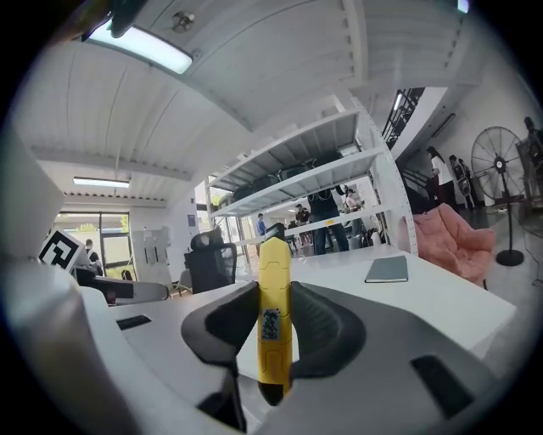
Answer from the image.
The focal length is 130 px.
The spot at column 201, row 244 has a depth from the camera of 1104 millimetres.
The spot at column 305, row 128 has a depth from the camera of 1099 millimetres.
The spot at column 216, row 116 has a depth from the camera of 1702 millimetres.
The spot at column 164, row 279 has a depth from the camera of 3215 millimetres.
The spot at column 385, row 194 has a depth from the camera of 1169 millimetres.
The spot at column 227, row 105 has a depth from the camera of 1588 millimetres.
